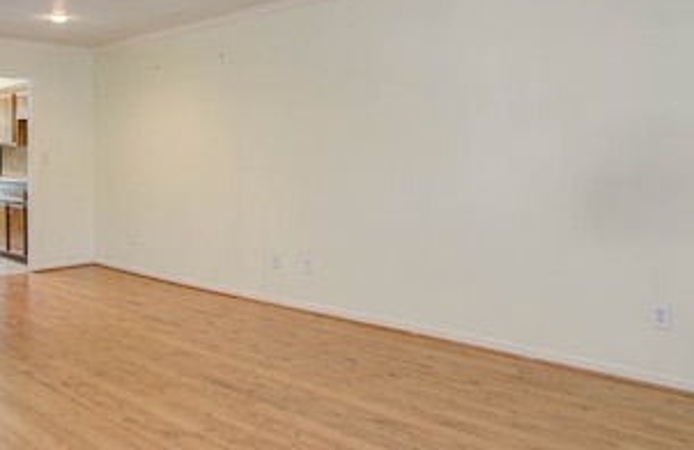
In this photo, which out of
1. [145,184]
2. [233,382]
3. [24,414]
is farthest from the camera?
[145,184]

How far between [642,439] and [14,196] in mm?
6451

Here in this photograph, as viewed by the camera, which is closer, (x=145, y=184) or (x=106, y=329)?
(x=106, y=329)

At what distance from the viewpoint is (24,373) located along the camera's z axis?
12.1ft

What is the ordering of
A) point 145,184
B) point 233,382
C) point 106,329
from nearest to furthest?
point 233,382 < point 106,329 < point 145,184

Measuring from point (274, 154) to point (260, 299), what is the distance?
1.24 m

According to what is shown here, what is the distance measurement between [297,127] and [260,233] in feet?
3.23

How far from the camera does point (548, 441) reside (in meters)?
3.21

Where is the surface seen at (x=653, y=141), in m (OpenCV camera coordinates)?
(1.54, -0.46, 3.82)

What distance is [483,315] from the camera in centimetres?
453

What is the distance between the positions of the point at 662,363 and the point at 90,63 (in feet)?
19.6

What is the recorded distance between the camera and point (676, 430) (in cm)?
342

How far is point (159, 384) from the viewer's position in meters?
3.64

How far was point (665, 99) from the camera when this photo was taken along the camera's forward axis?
3766mm

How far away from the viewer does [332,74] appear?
5.07m

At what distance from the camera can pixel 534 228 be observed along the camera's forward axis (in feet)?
14.0

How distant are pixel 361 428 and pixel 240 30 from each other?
12.1 feet

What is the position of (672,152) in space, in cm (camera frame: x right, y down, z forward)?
(160, -39, 378)

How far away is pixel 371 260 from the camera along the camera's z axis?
501cm

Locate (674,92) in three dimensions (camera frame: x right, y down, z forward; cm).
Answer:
(161, -69, 374)

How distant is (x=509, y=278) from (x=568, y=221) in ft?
1.69

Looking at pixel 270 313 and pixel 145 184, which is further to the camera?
pixel 145 184

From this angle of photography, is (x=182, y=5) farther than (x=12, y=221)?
No
